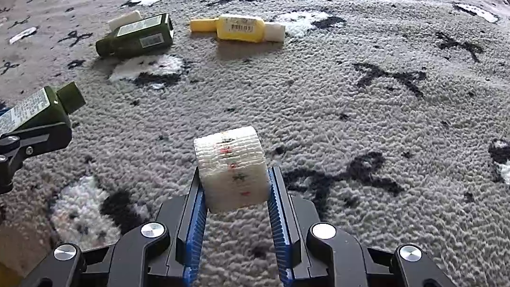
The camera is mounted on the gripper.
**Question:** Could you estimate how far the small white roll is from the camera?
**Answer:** about 111 millimeters

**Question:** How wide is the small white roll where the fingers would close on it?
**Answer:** about 27 millimeters

